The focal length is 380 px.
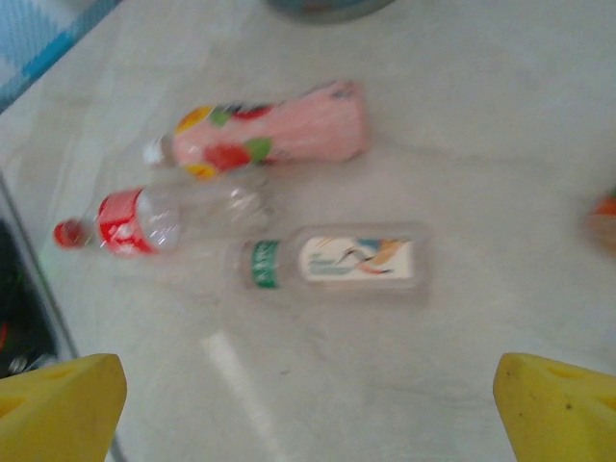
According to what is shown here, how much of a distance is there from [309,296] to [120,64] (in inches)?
15.18

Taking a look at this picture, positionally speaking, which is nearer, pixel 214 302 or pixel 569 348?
pixel 569 348

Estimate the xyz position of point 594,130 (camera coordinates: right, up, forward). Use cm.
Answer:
(22.8, 8.0, 29.3)

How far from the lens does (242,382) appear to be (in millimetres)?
321

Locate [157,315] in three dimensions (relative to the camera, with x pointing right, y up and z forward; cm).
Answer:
(-14.1, -8.0, 36.3)

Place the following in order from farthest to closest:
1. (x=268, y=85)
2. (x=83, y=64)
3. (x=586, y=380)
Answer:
1. (x=83, y=64)
2. (x=268, y=85)
3. (x=586, y=380)

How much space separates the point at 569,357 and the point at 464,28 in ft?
0.959

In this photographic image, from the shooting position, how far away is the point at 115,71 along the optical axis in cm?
47.2

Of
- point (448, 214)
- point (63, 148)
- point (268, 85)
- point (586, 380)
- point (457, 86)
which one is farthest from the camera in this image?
point (63, 148)

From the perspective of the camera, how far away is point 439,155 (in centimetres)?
32.4

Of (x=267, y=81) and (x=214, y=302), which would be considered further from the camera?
(x=267, y=81)

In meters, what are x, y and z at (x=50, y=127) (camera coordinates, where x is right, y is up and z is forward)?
(-0.324, 0.134, 0.480)

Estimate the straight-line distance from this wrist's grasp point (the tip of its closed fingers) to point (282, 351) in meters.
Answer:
0.235

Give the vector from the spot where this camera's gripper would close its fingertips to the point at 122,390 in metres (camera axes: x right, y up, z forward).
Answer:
(-0.047, -0.005, 0.001)

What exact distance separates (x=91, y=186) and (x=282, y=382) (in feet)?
1.022

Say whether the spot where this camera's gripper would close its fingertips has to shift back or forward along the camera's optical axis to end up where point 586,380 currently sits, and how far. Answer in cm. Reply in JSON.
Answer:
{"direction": "back", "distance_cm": 1.9}

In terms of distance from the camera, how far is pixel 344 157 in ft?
1.061

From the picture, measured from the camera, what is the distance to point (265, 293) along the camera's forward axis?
13.23 inches

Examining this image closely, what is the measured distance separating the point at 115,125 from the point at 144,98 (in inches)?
1.86

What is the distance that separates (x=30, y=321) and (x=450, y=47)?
1.646ft

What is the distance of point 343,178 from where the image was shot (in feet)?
1.127

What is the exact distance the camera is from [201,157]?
330 mm

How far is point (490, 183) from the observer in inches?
12.02

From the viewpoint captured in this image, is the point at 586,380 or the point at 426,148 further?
the point at 426,148

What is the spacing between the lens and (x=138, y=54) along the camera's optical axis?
1.535ft

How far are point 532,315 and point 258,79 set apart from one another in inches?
13.23

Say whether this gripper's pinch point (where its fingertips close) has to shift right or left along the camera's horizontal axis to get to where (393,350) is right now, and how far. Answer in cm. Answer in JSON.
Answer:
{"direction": "right", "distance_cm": 6.8}
